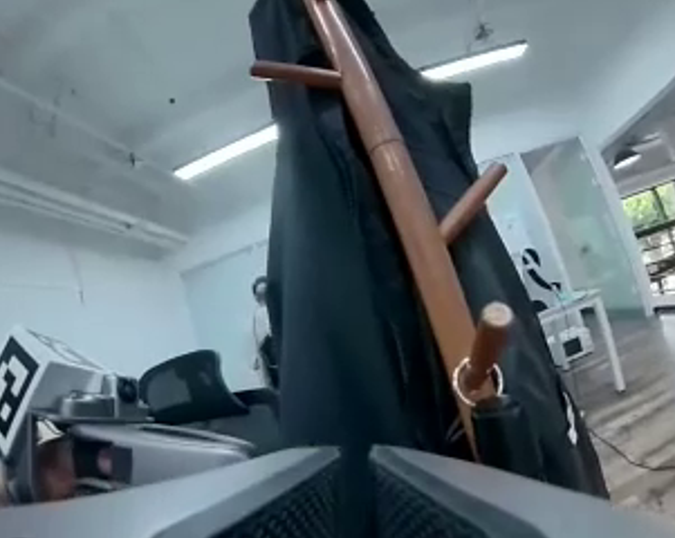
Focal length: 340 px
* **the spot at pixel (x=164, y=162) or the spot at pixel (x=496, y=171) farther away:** The spot at pixel (x=164, y=162).
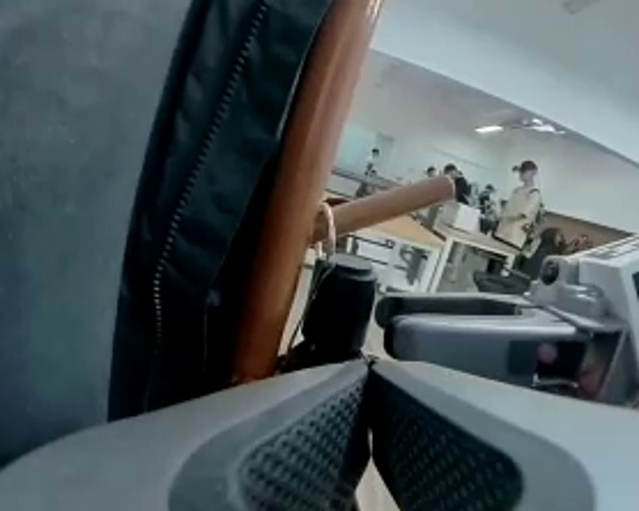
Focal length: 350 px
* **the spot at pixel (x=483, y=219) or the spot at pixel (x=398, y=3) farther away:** The spot at pixel (x=483, y=219).
